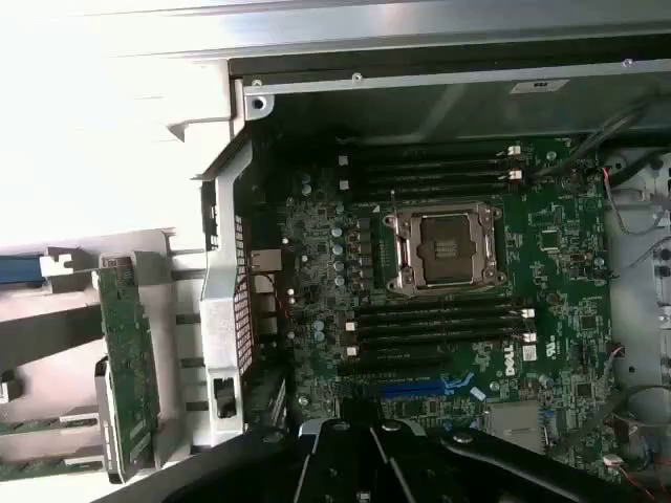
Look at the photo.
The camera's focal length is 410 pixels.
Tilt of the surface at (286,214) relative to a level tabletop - 3°
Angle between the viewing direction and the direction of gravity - 4°
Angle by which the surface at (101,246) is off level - 0°
